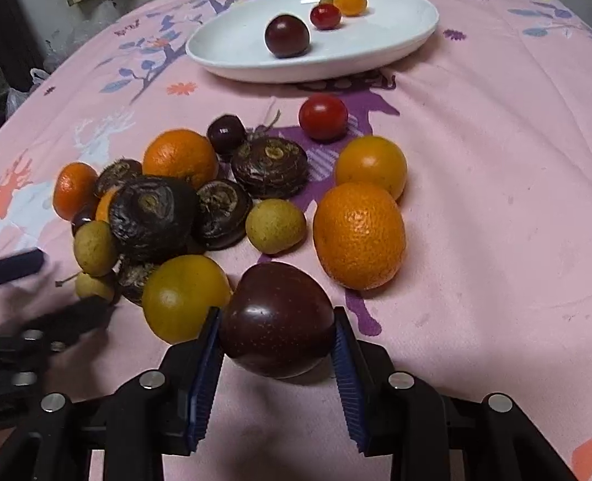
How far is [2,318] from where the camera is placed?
0.568ft

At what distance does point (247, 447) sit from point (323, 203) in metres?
0.104

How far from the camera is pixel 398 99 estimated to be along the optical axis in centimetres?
22.6

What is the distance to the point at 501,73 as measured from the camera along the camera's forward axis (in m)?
0.223

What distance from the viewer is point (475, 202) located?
0.160m

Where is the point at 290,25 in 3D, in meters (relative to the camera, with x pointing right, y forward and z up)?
(-0.003, 0.258, 0.190)

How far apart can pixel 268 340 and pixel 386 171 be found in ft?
0.307

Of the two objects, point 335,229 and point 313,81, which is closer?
point 335,229

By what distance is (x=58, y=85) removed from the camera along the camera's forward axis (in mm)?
427

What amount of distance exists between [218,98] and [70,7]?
1440 mm

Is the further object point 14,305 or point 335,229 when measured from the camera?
point 14,305

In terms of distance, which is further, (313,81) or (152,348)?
(313,81)

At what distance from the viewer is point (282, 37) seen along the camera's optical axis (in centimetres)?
26.2

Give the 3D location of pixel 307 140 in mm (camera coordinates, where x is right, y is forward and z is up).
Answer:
(8, 217, 66)

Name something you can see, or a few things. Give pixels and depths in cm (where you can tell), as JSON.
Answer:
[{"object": "dark purple plum", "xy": [276, 321], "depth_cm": 10.1}, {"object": "white oval plate", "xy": [392, 37]}]

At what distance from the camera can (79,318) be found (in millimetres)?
135

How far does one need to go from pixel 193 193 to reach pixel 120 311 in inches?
2.97

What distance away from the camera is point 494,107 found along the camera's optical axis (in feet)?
0.597
